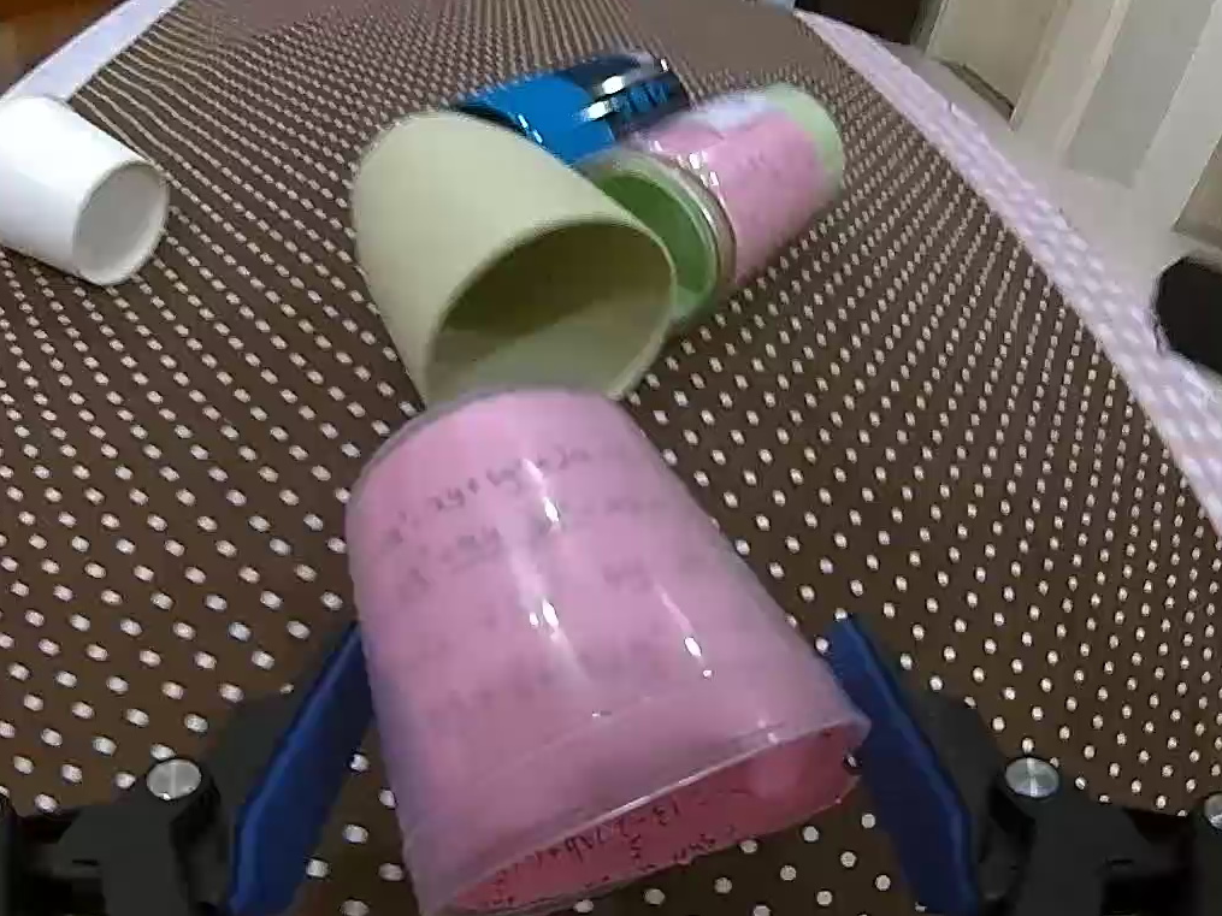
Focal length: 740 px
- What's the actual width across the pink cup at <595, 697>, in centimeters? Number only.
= 5.2
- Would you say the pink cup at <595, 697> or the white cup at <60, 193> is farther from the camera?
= white cup
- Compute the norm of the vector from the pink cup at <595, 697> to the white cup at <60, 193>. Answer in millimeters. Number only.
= 269
